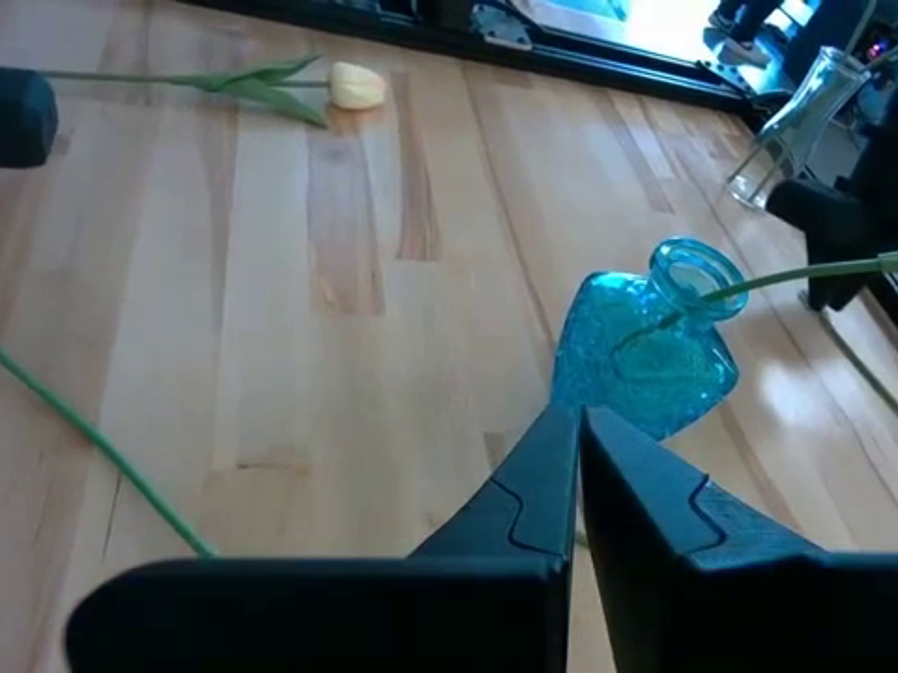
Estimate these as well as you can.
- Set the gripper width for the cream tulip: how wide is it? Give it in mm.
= 44
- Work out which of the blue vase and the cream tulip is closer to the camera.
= blue vase
